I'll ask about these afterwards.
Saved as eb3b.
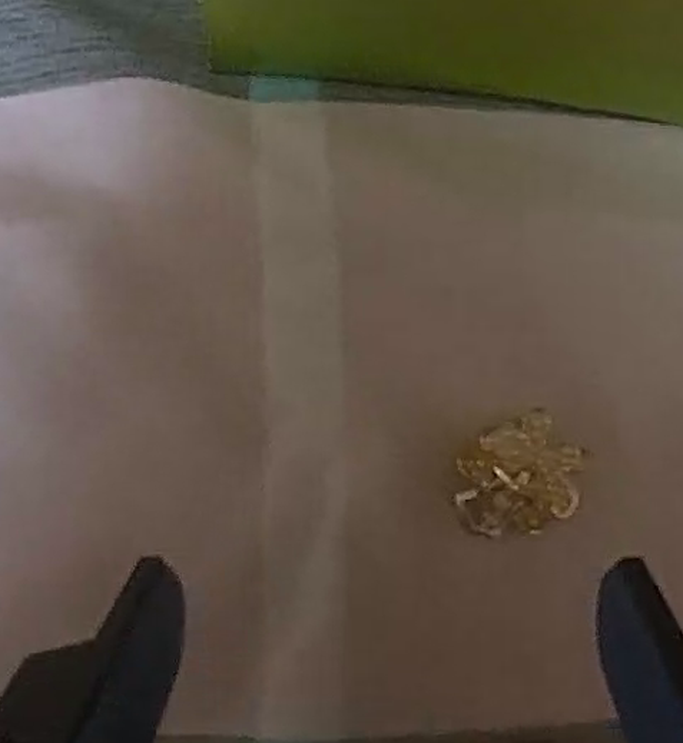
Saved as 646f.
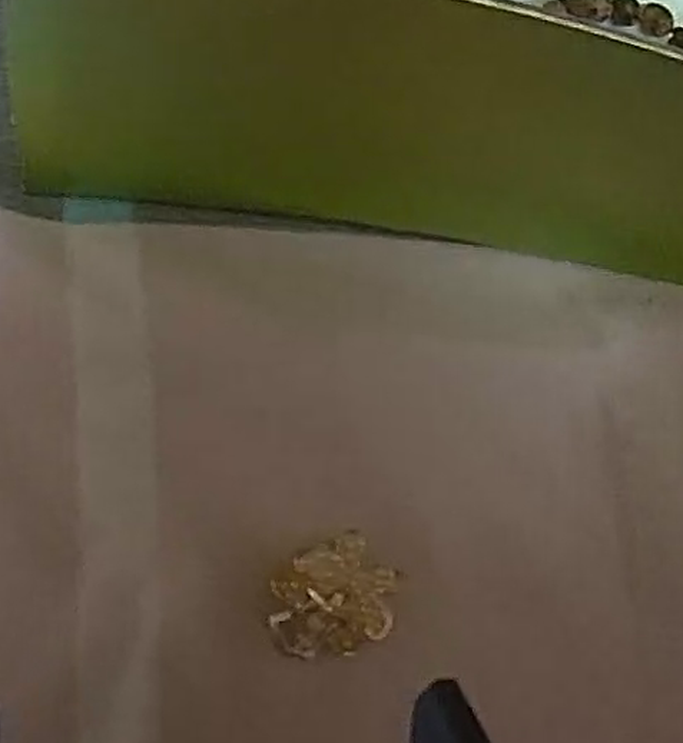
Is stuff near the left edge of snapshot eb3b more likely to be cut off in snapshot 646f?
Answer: yes
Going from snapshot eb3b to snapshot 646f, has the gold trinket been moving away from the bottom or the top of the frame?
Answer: the top
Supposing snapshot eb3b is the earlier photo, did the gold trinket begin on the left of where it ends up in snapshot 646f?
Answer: no
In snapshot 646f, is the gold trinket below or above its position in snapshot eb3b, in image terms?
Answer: below
